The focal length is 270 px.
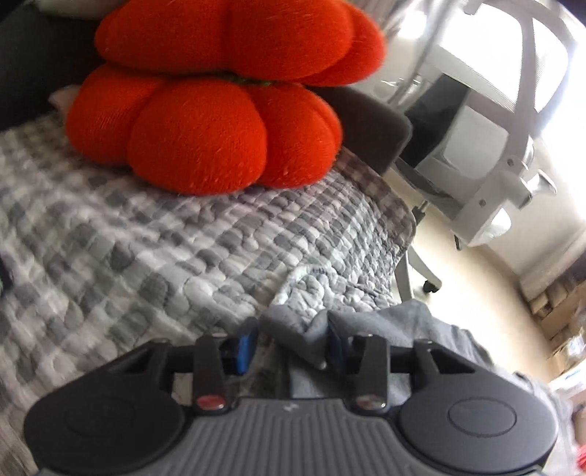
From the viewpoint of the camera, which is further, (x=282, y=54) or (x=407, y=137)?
(x=407, y=137)

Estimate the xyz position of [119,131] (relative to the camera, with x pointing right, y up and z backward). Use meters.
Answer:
(-0.154, 0.114, -0.192)

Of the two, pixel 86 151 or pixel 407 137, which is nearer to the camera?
pixel 86 151

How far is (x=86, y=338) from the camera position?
122 mm

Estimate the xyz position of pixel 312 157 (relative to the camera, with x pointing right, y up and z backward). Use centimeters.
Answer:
(2.4, 10.7, -28.0)

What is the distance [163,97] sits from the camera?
0.638ft

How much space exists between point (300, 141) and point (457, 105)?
49.5 cm

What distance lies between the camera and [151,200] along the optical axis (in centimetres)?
21.9

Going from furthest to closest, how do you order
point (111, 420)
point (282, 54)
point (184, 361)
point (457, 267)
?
1. point (457, 267)
2. point (282, 54)
3. point (184, 361)
4. point (111, 420)

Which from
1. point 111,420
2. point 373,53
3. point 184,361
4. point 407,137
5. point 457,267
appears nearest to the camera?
point 111,420

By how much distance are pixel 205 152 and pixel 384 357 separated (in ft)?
0.64

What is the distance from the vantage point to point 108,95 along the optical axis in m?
0.18

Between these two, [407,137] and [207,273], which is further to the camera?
[407,137]

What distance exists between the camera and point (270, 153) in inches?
10.02

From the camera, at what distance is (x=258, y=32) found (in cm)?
16.7

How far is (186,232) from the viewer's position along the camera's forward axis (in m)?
0.21

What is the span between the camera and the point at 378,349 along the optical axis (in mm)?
92

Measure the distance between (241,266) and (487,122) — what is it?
649mm

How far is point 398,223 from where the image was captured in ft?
1.55

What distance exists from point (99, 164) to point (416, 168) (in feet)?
2.12

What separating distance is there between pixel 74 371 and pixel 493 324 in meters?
1.67

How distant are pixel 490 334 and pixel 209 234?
147.0 cm

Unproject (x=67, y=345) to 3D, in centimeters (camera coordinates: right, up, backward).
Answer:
(-13.0, -5.1, -11.3)
